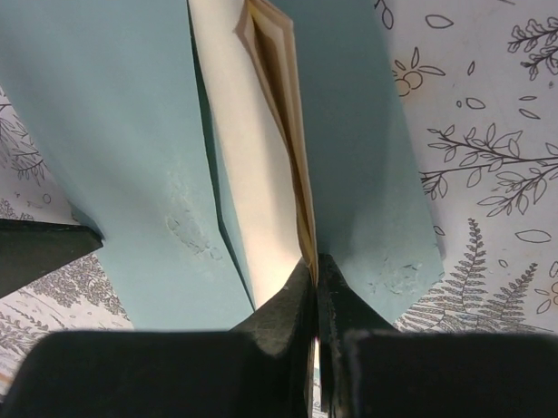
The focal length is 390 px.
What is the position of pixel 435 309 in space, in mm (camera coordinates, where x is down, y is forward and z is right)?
(41, 155, 64)

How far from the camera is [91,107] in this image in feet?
0.49

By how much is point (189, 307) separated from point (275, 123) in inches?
5.26

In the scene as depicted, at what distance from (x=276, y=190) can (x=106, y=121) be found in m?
0.07

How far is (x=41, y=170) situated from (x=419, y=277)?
0.558 ft

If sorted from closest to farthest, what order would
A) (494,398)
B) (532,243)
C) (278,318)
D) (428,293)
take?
1. (494,398)
2. (278,318)
3. (532,243)
4. (428,293)

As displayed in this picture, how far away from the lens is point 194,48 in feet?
0.40

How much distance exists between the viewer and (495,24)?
0.09 metres

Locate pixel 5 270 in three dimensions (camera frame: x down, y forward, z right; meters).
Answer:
(0.028, 0.189, -0.123)

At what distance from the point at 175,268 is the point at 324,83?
0.13 metres

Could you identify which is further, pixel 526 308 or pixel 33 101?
pixel 33 101

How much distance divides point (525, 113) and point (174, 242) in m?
0.15

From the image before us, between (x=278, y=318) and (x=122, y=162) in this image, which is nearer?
(x=278, y=318)

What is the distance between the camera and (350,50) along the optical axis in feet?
0.34

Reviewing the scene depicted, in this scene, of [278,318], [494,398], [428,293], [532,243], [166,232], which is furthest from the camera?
[166,232]

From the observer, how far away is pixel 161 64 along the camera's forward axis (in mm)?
126

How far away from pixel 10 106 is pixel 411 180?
15.8cm

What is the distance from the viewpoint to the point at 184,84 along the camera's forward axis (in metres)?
0.13

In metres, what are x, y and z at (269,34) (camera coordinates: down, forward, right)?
(-0.044, 0.101, -0.002)

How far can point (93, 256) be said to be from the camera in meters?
0.22

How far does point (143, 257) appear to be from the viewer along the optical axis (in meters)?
0.20

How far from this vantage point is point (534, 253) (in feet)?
0.40
